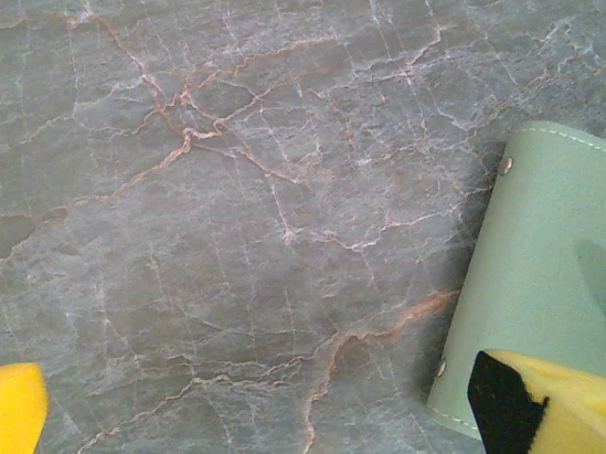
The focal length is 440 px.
1. am I lined up on the card holder located at (532, 280) to within 45 millimetres
Format: JSON
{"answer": false}
2. What's the approach-axis offset to the card holder located at (532, 280) from the fingertips in millimeters? Format: JSON
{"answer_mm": 50}
